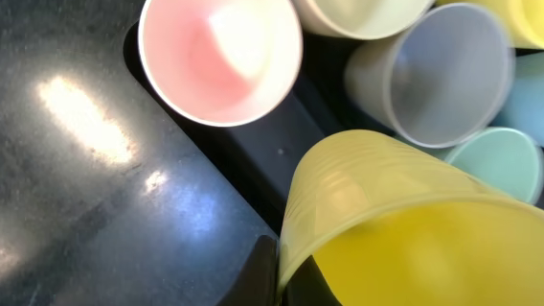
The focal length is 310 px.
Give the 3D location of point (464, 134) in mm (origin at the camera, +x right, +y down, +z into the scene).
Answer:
(114, -11, 186)

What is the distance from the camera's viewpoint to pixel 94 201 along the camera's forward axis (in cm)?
23.2

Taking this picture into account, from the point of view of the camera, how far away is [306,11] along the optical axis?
152 mm

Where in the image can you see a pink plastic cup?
(219,50)

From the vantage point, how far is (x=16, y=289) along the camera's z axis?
0.233 m

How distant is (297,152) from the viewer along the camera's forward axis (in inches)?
9.90

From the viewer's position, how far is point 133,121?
226 millimetres

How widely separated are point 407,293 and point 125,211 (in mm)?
203

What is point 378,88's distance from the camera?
0.169 m

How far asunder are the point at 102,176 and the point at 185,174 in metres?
0.061

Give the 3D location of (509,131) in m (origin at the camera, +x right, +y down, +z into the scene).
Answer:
(0.135, -0.012, 0.180)

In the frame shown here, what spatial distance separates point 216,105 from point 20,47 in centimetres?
15.2

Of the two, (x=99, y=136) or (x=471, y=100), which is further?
(x=99, y=136)

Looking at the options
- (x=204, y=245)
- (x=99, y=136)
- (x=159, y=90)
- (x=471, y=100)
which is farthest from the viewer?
(x=204, y=245)

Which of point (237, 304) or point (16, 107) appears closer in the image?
point (237, 304)

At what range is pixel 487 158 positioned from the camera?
0.650 ft

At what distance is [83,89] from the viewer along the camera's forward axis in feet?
0.704

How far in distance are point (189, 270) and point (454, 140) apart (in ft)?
0.722
